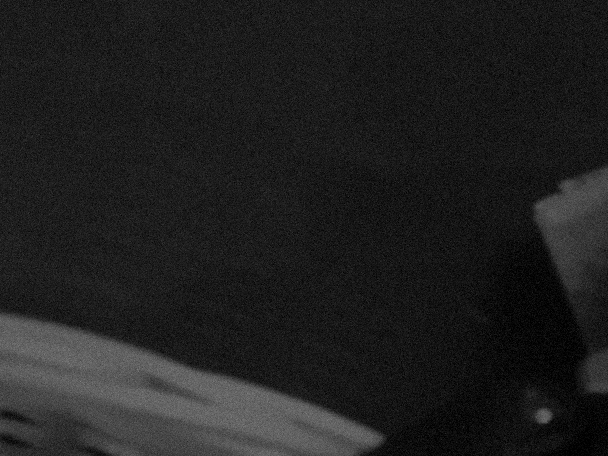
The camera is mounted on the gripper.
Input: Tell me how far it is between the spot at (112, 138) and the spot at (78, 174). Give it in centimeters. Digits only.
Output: 0.8
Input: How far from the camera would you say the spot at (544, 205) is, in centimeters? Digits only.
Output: 15.8
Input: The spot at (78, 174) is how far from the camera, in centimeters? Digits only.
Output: 18.6
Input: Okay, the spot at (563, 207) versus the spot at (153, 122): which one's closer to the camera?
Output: spot at (563, 207)
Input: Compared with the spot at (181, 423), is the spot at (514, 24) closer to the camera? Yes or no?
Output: No
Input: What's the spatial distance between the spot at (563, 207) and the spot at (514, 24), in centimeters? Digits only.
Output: 2.9
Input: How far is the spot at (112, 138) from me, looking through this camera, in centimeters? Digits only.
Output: 18.3
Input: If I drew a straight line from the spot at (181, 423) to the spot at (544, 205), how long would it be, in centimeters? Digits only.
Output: 5.8
